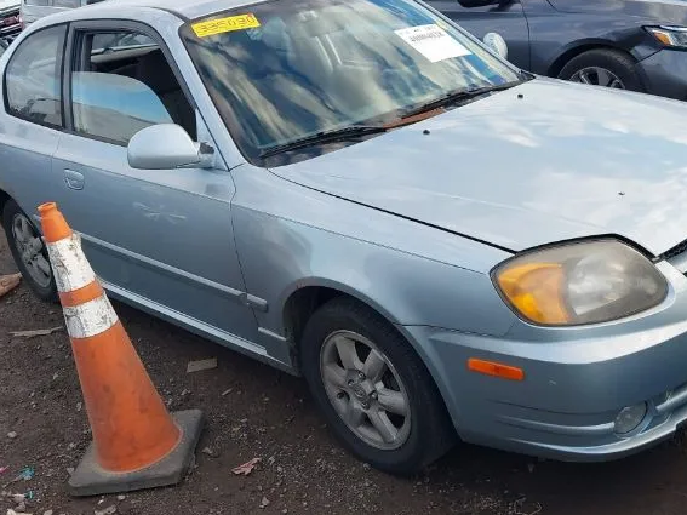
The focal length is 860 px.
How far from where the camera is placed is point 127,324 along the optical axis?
4.88 metres

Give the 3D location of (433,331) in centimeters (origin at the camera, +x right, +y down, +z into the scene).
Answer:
(28, 23, 264)

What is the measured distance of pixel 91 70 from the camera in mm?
4150

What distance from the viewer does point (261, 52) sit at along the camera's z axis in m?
3.57

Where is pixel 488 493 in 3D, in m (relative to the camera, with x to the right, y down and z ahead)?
(0.51, 0.83, 3.00)

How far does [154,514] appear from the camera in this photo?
3.24 meters

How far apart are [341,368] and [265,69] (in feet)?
4.15

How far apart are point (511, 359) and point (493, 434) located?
12.8 inches

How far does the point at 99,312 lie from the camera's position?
3.41 metres

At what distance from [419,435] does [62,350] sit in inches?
102

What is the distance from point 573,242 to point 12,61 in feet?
11.9

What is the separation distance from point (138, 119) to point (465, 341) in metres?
1.96

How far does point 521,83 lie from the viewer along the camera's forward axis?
396 centimetres

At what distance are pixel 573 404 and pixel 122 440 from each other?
186cm

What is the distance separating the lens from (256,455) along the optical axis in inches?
137

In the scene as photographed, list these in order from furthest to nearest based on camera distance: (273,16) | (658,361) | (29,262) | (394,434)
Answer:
(29,262) → (273,16) → (394,434) → (658,361)

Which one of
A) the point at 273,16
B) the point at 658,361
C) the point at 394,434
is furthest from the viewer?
the point at 273,16

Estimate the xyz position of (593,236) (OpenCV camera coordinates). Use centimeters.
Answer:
(75, -6, 252)

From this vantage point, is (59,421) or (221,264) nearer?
(221,264)

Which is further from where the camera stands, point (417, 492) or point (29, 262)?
point (29, 262)

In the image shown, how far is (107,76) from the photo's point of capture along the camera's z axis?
4078mm

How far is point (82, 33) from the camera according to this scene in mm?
4170
